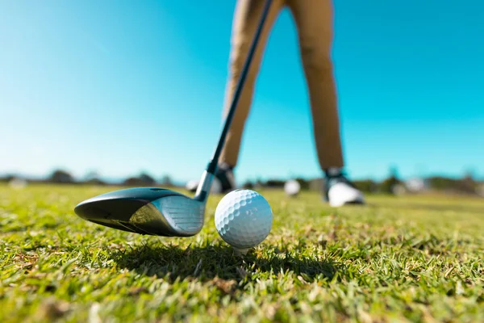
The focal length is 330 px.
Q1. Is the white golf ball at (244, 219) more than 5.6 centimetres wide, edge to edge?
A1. No.

